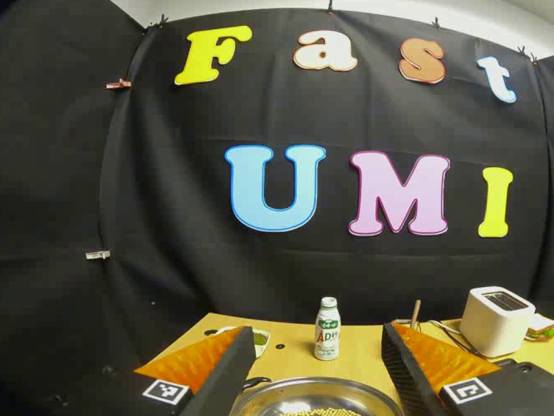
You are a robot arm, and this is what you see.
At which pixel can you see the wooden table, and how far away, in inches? (x=365, y=354), 23 inches
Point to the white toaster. (x=496, y=319)
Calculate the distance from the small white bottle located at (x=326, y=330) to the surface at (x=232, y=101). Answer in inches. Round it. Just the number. 35
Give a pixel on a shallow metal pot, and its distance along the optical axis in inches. (x=281, y=403), 15 inches
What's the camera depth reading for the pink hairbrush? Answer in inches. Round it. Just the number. pink hairbrush not found
